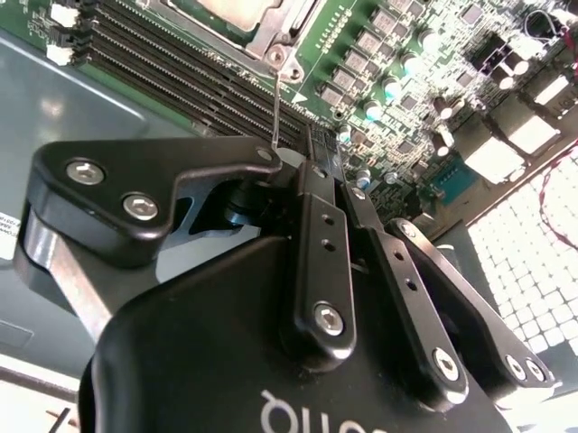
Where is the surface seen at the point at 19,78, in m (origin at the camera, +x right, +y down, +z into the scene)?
(-0.143, -0.073, 0.188)

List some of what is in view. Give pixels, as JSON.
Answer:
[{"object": "cpu", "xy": [241, 12]}]

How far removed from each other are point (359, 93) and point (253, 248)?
13.3 centimetres

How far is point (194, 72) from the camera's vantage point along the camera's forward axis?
0.625 feet

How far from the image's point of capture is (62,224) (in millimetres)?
71

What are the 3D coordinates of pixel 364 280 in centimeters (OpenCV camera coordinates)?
(2.1, 1.8, 9.8)

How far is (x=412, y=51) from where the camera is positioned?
17.3 centimetres

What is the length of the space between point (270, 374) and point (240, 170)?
6.3 cm

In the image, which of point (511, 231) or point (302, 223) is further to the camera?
point (511, 231)

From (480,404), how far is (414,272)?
3.4 centimetres

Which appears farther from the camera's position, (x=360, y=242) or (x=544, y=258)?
(x=544, y=258)

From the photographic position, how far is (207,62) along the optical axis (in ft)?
0.61

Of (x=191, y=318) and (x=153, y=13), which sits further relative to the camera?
(x=153, y=13)

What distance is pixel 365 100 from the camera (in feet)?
0.63

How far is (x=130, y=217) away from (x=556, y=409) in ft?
0.43

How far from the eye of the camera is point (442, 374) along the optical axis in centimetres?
7.0

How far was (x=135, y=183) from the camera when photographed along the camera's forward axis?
0.08 metres

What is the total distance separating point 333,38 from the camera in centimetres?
17.4
